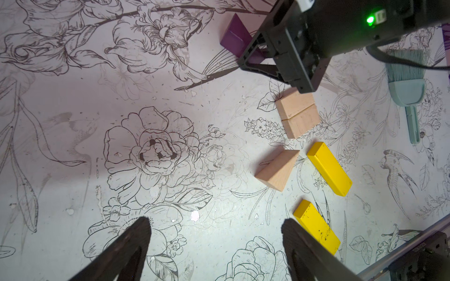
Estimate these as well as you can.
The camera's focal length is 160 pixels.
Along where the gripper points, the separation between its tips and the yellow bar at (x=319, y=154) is 146 mm.
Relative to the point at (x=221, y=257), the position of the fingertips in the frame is higher.
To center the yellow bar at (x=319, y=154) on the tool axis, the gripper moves 159 mm to the right and 45 mm down.
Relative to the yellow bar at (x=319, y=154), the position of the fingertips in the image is lower.
